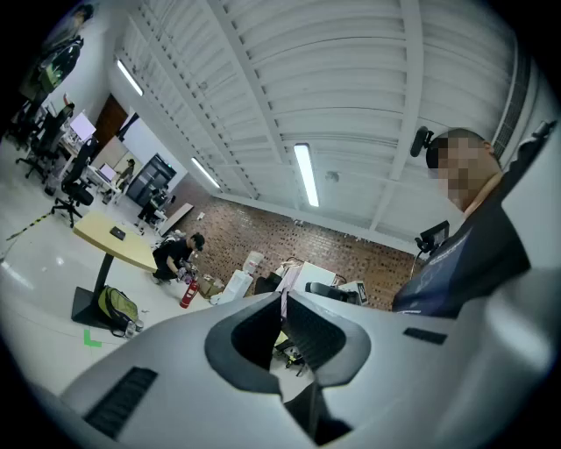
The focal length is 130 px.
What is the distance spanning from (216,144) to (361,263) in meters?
3.736

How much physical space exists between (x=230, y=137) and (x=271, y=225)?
2.142 meters

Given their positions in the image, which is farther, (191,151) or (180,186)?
(180,186)

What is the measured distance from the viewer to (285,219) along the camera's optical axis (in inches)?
123.53

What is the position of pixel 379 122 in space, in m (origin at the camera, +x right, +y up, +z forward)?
(1.038, 1.170, 1.053)

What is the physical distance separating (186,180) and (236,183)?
5.695m

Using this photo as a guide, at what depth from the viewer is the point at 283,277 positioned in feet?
6.410

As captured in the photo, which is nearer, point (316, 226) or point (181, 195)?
point (316, 226)

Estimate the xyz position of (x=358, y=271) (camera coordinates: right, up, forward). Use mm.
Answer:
(1304, -774, 2119)

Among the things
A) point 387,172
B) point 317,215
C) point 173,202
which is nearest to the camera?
point 387,172

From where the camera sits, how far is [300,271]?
2.016 metres

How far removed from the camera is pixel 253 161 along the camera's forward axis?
2.657 meters

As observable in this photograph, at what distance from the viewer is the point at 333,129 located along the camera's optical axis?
1405mm

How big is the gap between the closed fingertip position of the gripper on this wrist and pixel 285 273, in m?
1.989

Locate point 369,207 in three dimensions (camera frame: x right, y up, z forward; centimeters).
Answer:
(157.2, 38.3, 222.8)

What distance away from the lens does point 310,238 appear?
2.708 metres

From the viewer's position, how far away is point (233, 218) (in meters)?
3.720

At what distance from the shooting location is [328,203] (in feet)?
8.941

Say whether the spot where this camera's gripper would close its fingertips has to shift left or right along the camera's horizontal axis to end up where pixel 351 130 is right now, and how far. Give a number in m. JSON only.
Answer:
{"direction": "right", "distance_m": 0.802}

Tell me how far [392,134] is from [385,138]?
0.310 feet

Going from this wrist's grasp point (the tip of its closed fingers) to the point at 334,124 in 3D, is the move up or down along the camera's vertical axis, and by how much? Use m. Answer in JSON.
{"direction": "up", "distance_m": 1.332}

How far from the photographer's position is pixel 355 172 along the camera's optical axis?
5.852ft

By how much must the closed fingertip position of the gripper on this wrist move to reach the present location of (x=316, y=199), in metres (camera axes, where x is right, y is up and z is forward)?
(0.500, 0.522, 2.027)

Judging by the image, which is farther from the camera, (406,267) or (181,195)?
(181,195)

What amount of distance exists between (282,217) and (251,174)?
4.406 ft

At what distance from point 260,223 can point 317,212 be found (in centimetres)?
142.4

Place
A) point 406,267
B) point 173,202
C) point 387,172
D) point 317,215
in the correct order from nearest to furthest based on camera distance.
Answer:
point 387,172, point 406,267, point 317,215, point 173,202
